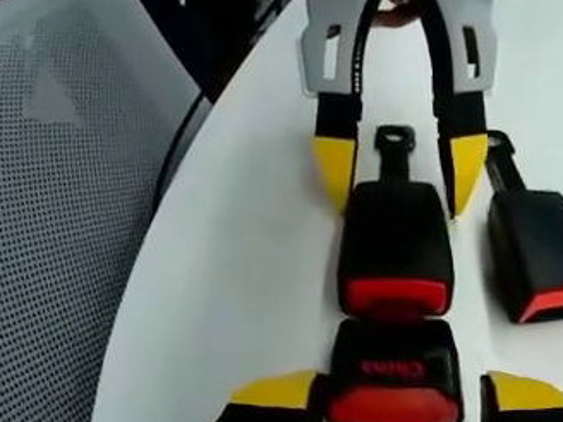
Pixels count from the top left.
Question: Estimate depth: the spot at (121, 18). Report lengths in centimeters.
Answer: ~25.8 cm.

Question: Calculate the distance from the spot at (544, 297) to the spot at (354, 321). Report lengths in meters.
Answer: ~0.083 m.

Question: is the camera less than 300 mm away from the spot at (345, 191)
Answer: Yes.

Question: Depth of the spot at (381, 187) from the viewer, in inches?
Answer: ~7.2 in.

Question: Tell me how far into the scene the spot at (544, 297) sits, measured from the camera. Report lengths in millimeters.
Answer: ~122 mm.

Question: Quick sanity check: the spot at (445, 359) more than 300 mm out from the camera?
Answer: No.

